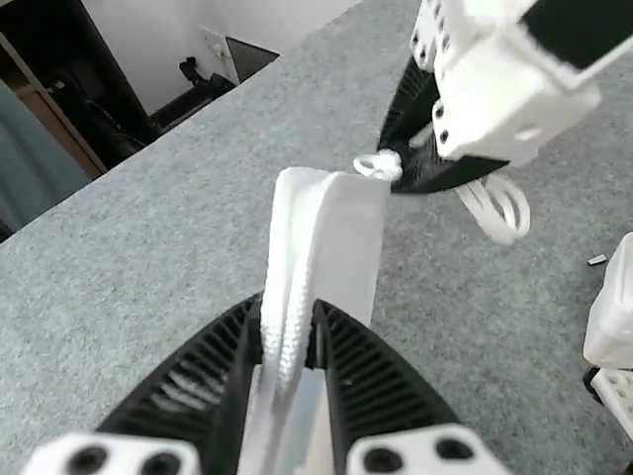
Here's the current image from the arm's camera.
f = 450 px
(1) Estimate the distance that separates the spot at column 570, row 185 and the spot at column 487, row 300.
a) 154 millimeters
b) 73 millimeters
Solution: a
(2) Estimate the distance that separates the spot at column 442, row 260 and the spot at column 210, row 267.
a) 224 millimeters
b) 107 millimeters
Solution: a
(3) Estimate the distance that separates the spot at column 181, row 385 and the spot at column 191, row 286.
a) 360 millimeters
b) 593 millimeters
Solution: a
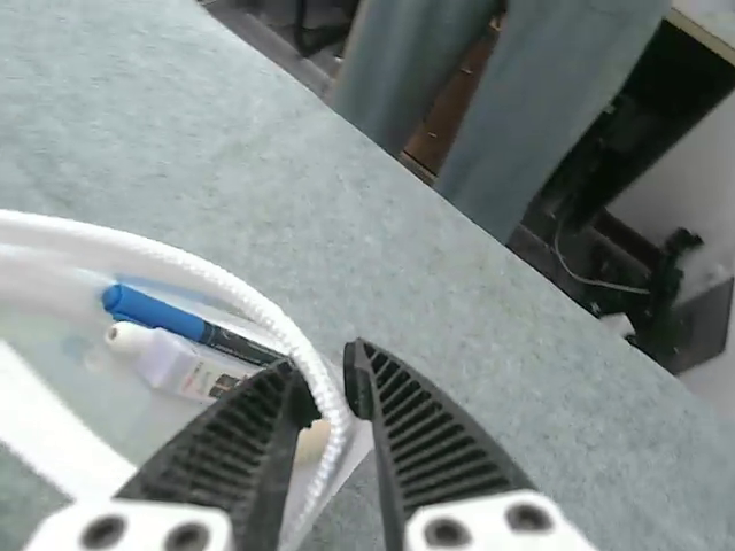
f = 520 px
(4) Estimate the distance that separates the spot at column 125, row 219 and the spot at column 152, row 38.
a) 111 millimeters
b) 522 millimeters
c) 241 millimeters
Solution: c
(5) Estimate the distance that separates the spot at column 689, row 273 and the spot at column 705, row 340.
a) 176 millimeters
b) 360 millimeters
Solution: b
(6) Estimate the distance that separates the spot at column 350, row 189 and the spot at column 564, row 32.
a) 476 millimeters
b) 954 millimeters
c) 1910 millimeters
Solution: a
